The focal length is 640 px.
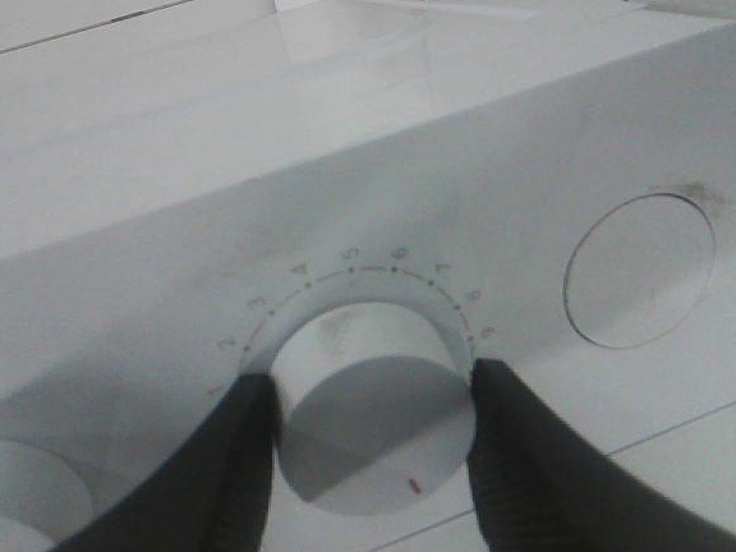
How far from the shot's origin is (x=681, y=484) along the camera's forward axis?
16.9 centimetres

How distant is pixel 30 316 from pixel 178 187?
33mm

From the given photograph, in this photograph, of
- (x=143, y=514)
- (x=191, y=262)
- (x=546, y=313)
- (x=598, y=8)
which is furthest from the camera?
(x=598, y=8)

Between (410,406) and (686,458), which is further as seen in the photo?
(686,458)

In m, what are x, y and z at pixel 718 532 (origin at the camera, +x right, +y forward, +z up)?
(0.037, 0.070, -0.027)

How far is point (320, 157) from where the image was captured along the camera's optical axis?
109 millimetres

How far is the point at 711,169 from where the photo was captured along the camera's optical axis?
0.13 meters

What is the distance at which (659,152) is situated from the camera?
4.92 inches

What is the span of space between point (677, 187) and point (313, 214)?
74 mm

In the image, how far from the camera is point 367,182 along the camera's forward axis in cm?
11.2

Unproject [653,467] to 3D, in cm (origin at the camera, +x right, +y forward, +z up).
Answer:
(7.1, 16.3, -4.7)

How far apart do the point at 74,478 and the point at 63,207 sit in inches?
1.96

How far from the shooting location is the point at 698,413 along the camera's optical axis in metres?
0.16

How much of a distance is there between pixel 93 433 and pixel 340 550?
0.06 metres

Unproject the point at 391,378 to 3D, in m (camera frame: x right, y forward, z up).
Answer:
(0.004, 0.109, -0.017)

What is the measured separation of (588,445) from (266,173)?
65 mm

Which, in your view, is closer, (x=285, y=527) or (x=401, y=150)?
(x=401, y=150)

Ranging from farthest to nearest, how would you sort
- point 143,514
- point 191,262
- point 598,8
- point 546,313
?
point 598,8
point 546,313
point 191,262
point 143,514

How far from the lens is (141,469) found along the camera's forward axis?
0.410 feet

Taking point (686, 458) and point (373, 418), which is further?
point (686, 458)

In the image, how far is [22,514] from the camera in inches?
4.10

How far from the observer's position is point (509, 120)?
0.376 ft
